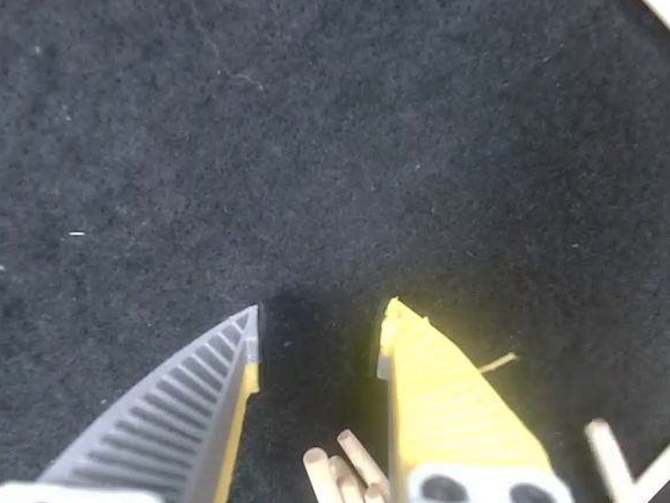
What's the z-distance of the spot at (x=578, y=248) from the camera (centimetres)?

13.5 cm.

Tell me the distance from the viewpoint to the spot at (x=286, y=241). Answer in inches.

4.9 in.

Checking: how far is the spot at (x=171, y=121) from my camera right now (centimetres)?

11.3 cm.

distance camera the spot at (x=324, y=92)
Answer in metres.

0.116 m.

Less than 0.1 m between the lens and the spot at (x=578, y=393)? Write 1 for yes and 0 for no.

0

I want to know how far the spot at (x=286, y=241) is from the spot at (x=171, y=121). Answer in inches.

1.4 in.

